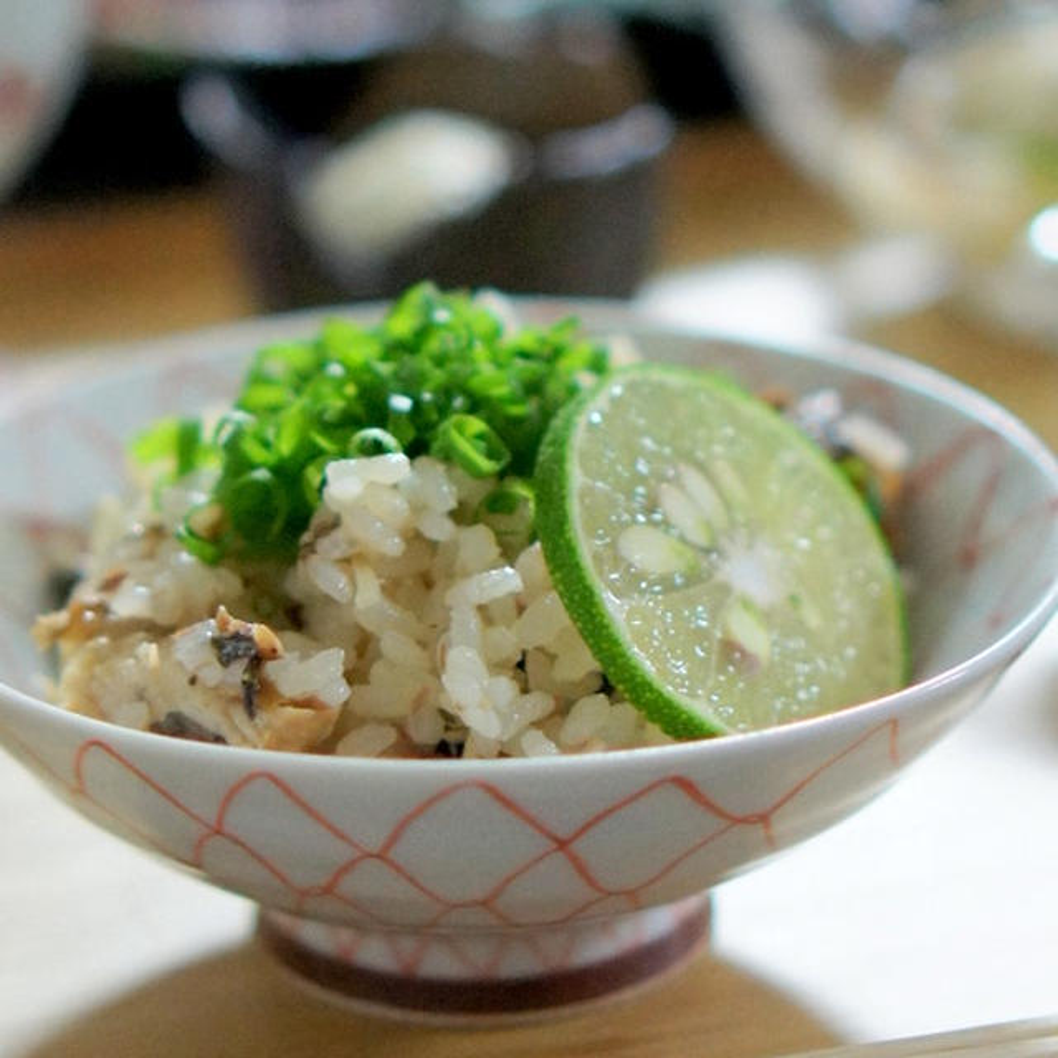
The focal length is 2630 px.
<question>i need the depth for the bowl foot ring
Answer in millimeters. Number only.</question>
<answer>282</answer>
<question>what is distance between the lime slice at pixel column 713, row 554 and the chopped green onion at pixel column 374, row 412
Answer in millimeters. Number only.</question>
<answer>42</answer>
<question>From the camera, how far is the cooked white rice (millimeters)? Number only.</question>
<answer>282</answer>
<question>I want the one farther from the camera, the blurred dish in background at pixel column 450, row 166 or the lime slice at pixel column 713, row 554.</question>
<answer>blurred dish in background</answer>
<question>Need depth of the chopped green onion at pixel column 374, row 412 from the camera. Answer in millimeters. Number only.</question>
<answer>295</answer>
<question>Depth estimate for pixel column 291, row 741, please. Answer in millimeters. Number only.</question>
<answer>267</answer>
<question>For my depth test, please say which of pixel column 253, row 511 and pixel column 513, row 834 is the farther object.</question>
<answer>pixel column 253, row 511</answer>
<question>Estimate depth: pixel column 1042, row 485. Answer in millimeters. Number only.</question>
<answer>304</answer>
